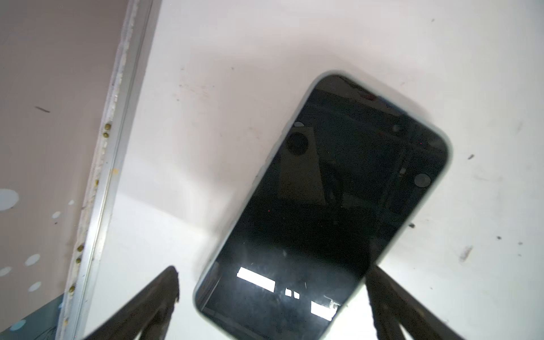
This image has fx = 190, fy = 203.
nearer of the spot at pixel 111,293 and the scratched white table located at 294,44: scratched white table located at 294,44
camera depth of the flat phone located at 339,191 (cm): 10.1
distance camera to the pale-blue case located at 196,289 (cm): 11.9
